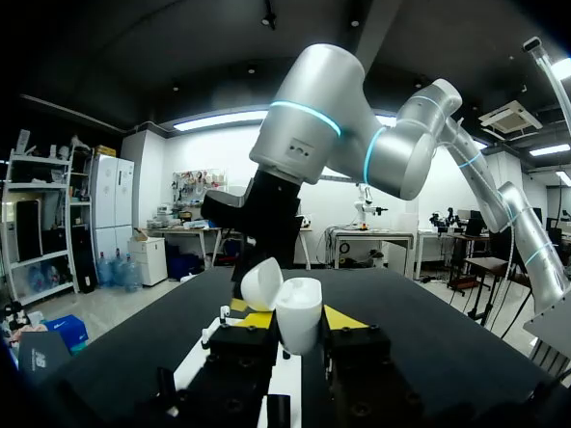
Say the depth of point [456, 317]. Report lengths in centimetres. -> Looks like 26.2 cm.
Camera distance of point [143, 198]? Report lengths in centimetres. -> 291.5 cm from the camera.
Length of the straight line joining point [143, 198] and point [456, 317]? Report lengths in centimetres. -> ~391.7 cm
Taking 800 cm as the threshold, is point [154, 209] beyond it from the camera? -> nope
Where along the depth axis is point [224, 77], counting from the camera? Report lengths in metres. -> Roughly 2.716 m.
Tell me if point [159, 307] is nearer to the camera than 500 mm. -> yep
